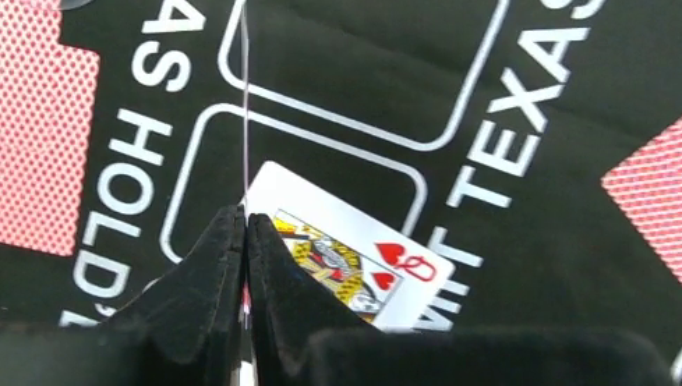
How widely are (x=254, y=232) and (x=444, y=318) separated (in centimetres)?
15.5

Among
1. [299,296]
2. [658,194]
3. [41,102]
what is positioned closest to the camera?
[299,296]

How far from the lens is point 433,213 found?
0.813 ft

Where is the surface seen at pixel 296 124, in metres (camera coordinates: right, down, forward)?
(-0.018, -0.027, 0.234)

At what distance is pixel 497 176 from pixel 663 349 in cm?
10.3

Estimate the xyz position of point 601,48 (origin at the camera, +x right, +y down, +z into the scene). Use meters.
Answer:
(0.095, -0.054, 0.233)

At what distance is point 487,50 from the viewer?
0.755 feet

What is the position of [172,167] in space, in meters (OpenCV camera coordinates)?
(-0.068, -0.010, 0.236)

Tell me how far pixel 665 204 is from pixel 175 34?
7.88 inches

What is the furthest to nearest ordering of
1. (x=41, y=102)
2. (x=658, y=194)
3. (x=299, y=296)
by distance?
(x=658, y=194) → (x=41, y=102) → (x=299, y=296)

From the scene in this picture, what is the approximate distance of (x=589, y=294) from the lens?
0.262 meters

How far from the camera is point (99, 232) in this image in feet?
0.794

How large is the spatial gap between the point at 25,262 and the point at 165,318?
199 mm

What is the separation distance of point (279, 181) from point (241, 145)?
0.068 feet

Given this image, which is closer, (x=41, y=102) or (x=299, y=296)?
(x=299, y=296)

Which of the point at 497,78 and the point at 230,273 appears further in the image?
the point at 497,78

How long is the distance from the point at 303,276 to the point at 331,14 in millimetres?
145

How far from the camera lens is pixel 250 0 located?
0.219m

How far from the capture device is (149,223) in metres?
0.242

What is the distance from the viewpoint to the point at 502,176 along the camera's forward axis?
9.64 inches

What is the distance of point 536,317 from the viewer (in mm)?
263

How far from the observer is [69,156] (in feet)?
0.761

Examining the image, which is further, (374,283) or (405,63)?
(374,283)
